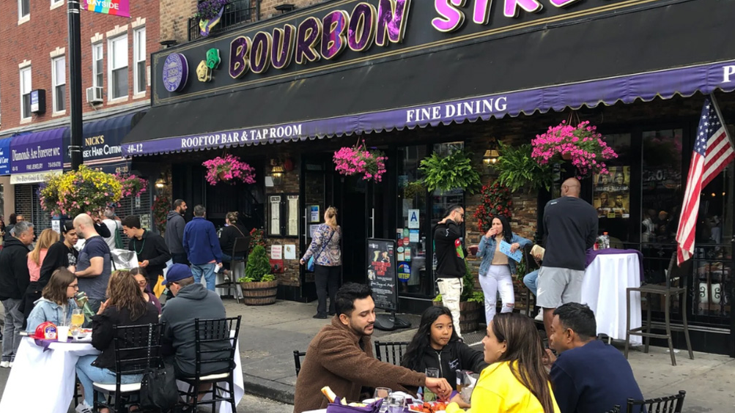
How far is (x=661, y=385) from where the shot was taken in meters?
7.09

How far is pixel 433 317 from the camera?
484 cm

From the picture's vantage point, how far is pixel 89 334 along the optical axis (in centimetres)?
657

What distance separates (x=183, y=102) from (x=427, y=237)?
21.9 ft

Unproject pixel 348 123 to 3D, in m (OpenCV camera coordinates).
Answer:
(-0.28, -1.20, 10.51)

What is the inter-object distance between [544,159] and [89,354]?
17.6ft

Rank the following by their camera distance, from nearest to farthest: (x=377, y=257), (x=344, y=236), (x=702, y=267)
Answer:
(x=702, y=267) < (x=377, y=257) < (x=344, y=236)

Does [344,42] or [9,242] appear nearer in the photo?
[9,242]

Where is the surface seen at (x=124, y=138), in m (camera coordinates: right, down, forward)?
(-5.13, -1.43, 15.24)

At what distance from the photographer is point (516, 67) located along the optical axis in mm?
9095

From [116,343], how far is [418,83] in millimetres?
5874

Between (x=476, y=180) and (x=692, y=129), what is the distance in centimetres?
284

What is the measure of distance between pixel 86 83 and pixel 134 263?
11285 mm

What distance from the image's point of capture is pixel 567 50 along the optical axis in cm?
872

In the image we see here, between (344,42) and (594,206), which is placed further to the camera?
(344,42)

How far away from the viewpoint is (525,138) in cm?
983

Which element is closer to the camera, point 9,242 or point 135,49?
point 9,242

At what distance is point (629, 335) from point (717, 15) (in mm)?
3593

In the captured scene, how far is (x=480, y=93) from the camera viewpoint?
9105mm

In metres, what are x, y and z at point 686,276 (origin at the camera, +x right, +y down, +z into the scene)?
(3.66, 0.81, 8.45)

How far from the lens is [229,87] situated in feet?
46.1

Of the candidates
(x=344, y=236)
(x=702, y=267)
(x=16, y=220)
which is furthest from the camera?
(x=16, y=220)

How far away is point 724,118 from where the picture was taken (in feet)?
26.6
